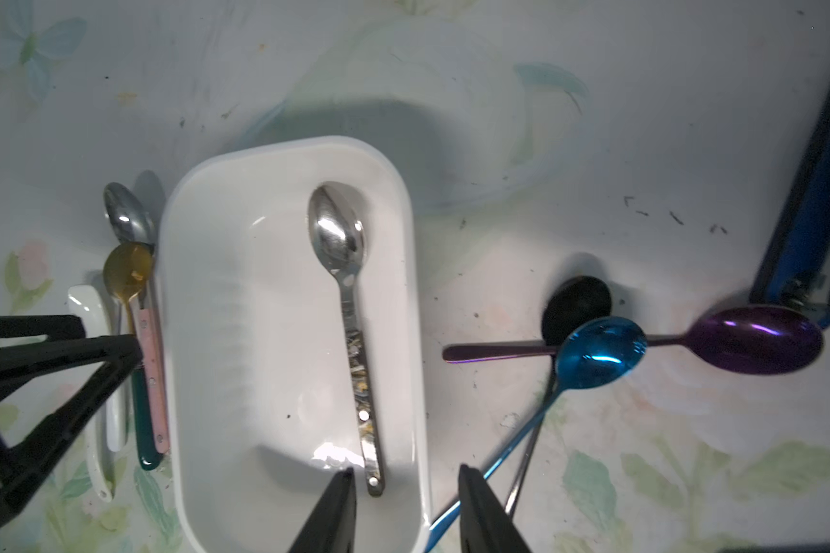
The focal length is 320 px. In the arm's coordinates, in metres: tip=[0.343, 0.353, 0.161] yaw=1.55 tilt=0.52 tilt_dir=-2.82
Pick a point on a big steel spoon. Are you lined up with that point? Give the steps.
Big steel spoon: at (757, 339)
Spot straight below the gripper: (435, 373)
Error right in the image ≈ 0.189 m
Error up in the image ≈ 0.030 m
Image right, in the arm's axes = (cos(yaw), sin(yaw)) = (cos(1.55), sin(1.55)) = (0.021, 1.000)
Image up, in the arm's axes = (-sin(yaw), cos(yaw)) = (-1.000, 0.021)
Move = error right × image right + error up × image up = 0.189 × (0.021, 1.000) + 0.030 × (-1.000, 0.021) = (-0.026, 0.190) m
Target = tip + move = (0.343, 0.353) + (-0.026, 0.190) = (0.317, 0.543) m
Length of the move = √((-0.026)² + 0.190²) = 0.192 m
Lined up (within 0.02 m)? 0.192 ≥ 0.02, so no
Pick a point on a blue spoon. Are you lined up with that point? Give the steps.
Blue spoon: at (601, 353)
Spot straight below the gripper: (435, 373)
Error right in the image ≈ 0.102 m
Error up in the image ≈ 0.020 m
Image right, in the arm's axes = (cos(yaw), sin(yaw)) = (cos(1.55), sin(1.55)) = (0.021, 1.000)
Image up, in the arm's axes = (-sin(yaw), cos(yaw)) = (-1.000, 0.021)
Move = error right × image right + error up × image up = 0.102 × (0.021, 1.000) + 0.020 × (-1.000, 0.021) = (-0.018, 0.102) m
Target = tip + move = (0.343, 0.353) + (-0.018, 0.102) = (0.325, 0.455) m
Length of the move = √((-0.018)² + 0.102²) = 0.104 m
Lined up (within 0.02 m)? 0.104 ≥ 0.02, so no
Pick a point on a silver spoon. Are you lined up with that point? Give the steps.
Silver spoon: at (335, 226)
Spot straight below the gripper: (435, 373)
Error right in the image ≈ -0.066 m
Error up in the image ≈ 0.097 m
Image right, in the arm's axes = (cos(yaw), sin(yaw)) = (cos(1.55), sin(1.55)) = (0.021, 1.000)
Image up, in the arm's axes = (-sin(yaw), cos(yaw)) = (-1.000, 0.021)
Move = error right × image right + error up × image up = -0.066 × (0.021, 1.000) + 0.097 × (-1.000, 0.021) = (-0.098, -0.064) m
Target = tip + move = (0.343, 0.353) + (-0.098, -0.064) = (0.245, 0.289) m
Length of the move = √((-0.098)² + (-0.064)²) = 0.117 m
Lined up (within 0.02 m)? 0.117 ≥ 0.02, so no
